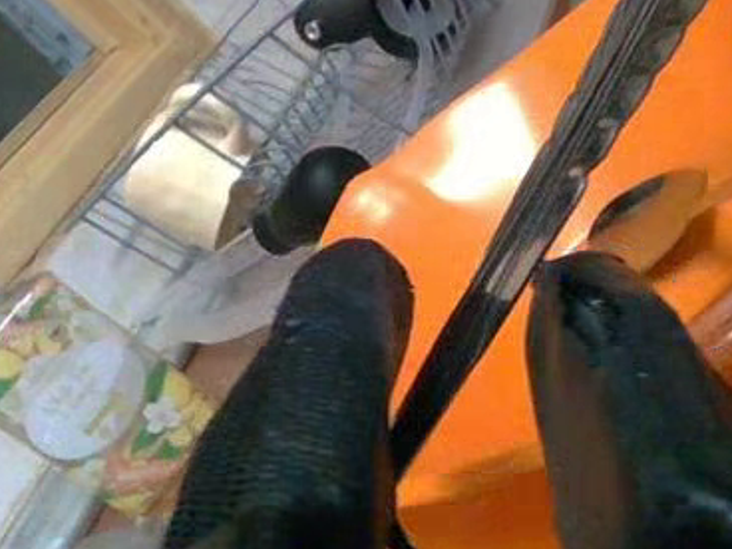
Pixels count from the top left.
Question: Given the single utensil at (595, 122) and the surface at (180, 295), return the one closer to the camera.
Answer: The single utensil at (595, 122).

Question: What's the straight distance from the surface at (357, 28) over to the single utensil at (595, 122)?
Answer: 21.2 inches.

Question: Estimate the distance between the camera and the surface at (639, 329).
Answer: 3.0 inches.

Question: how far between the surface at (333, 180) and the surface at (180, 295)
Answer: 8.2 inches.

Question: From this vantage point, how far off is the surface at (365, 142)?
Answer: 19.9 inches.

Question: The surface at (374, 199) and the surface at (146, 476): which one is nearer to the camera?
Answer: The surface at (374, 199).

